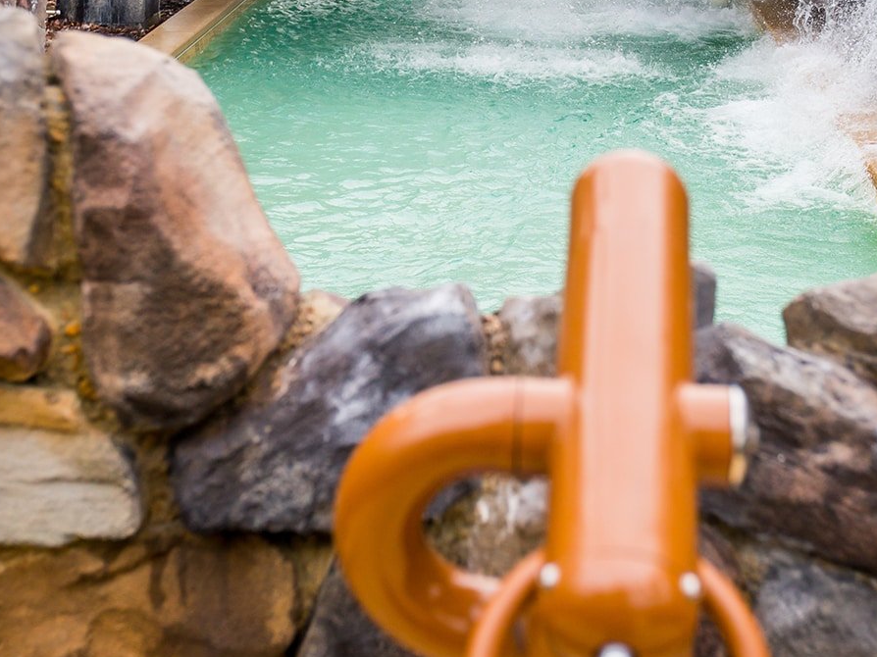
Input: How far off is the gray rock @ column 862, row 467 from whoever took this picture (centimeters)?
Output: 145
Input: Not the pixel distance, the real one: how far is the gray rock @ column 862, row 467 from the sandy colored stone @ column 166, row 237 (centimeters)?
Output: 62
Input: Estimate the camera's range to the sandy colored stone @ column 166, row 237. Report lengths in centimeters.
Output: 146
Input: How far into the scene is the point at column 753, row 531, counting from the camera (centimeters)?
Output: 148
